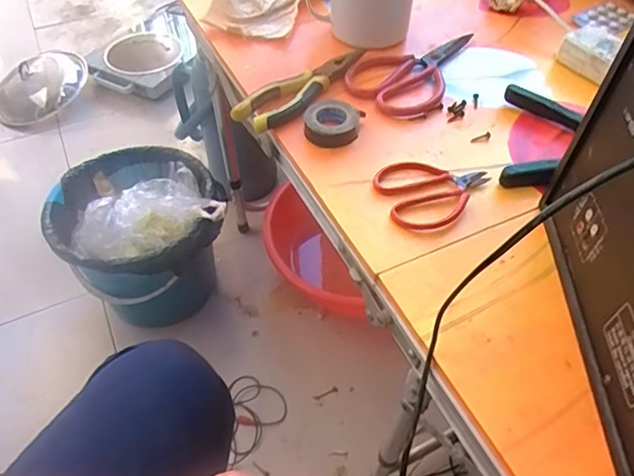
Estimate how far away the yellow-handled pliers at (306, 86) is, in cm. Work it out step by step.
Opposite edges: (231, 118), (366, 50)
True size across the view ≈ 16.3 cm
Apparent size = √((366 − 231)² + (118 − 50)²) = 151 px
Focal length ≈ 500 px
Depth = focal length × true size ÷ apparent size = 500 × 16.3 ÷ 151 = 54.0 cm
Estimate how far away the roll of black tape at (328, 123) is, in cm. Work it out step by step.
Opposite edges: (303, 122), (360, 122)
True size across the view ≈ 5.7 cm
Apparent size = 360 − 303 = 57 px
Depth = focal length × true size ÷ apparent size = 500 × 5.7 ÷ 57 = 50.0 cm
